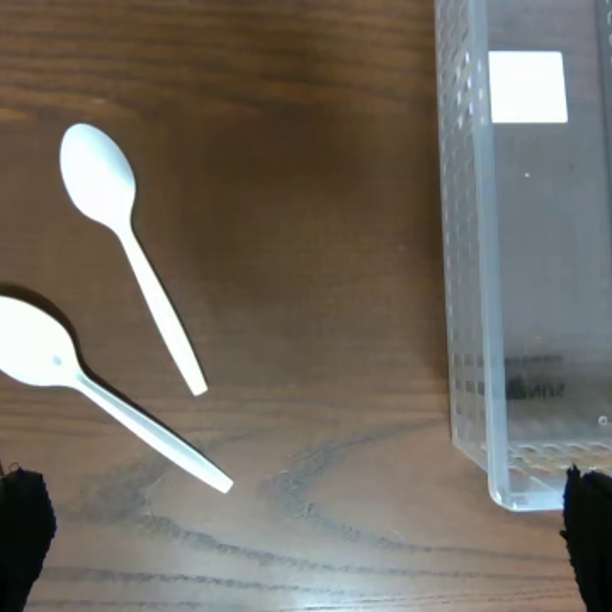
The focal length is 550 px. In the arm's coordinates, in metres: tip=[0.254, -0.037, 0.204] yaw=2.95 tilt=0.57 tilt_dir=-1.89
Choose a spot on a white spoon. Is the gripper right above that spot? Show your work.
White spoon: pixel (28, 342)
Spot straight below the gripper: (268, 406)
Gap right in the image ~ -0.132 m
Gap up in the image ~ 0.034 m
Image right, in the arm's axes = (cos(yaw), sin(yaw)) = (cos(2.95), sin(2.95)) = (-0.982, 0.190)
Image up, in the arm's axes = (-sin(yaw), cos(yaw)) = (-0.190, -0.982)
Move = gap right * image right + gap up * image up = -0.132 * (-0.982, 0.190) + 0.034 * (-0.190, -0.982) = (0.123, -0.058) m
Target = tip + move = (0.254, -0.037) + (0.123, -0.058) = (0.377, -0.095) m
Length of the move = sqrt(0.123**2 + (-0.058)**2) = 0.136 m
Lined up (within 0.02 m)? 0.136 >= 0.02, so no
